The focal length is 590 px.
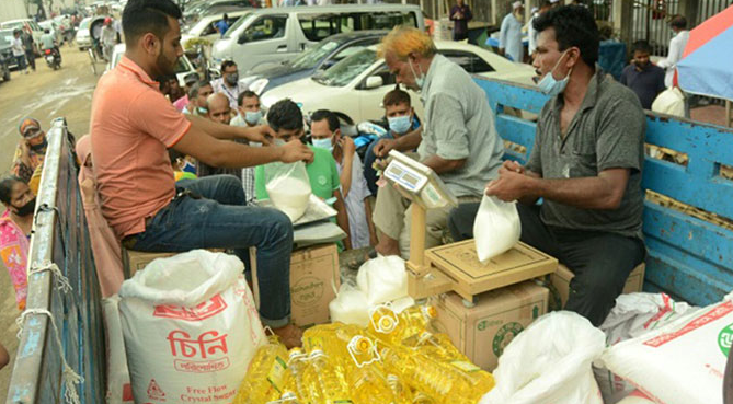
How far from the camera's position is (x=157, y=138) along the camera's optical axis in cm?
270

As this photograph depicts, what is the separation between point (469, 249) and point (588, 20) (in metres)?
1.24

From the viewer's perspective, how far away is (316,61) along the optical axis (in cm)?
994

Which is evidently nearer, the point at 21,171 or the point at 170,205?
the point at 170,205

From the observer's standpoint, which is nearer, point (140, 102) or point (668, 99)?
point (140, 102)

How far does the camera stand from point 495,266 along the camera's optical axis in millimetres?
2694

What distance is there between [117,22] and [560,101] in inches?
1067

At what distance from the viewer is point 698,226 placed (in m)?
2.77

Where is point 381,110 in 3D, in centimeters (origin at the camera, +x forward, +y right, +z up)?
(824, 21, 128)

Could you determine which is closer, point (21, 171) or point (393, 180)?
point (393, 180)

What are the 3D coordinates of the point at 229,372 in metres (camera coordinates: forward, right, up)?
(2.42, -0.56, -0.70)

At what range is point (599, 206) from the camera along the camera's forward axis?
266 cm

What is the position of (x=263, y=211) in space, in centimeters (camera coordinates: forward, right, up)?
(290, -51, -5)

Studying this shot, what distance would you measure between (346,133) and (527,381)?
461 cm

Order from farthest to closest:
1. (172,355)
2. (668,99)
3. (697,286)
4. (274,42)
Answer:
(274,42) → (668,99) → (697,286) → (172,355)

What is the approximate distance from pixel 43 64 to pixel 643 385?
33.0 m

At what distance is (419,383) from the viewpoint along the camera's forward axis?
2.41m

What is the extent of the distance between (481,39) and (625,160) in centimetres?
1408

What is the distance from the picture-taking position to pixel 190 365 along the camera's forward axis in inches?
93.7

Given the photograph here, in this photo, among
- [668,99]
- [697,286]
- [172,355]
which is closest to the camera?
[172,355]

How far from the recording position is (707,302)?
2771 millimetres

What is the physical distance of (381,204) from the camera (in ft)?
12.9

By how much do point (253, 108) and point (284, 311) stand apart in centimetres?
320
